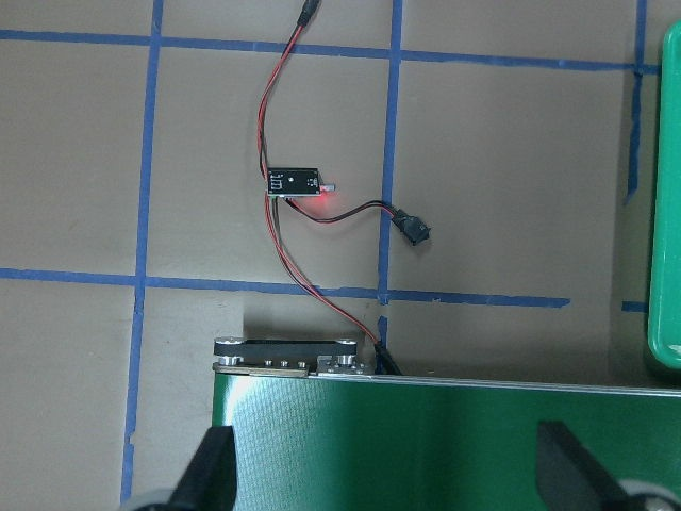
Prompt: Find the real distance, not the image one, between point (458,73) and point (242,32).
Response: 221 mm.

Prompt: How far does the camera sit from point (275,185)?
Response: 470 mm.

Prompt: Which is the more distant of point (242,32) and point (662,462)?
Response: Point (242,32).

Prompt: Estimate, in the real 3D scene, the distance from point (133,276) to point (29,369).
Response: 138 mm.

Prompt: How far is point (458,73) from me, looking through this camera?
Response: 495 mm.

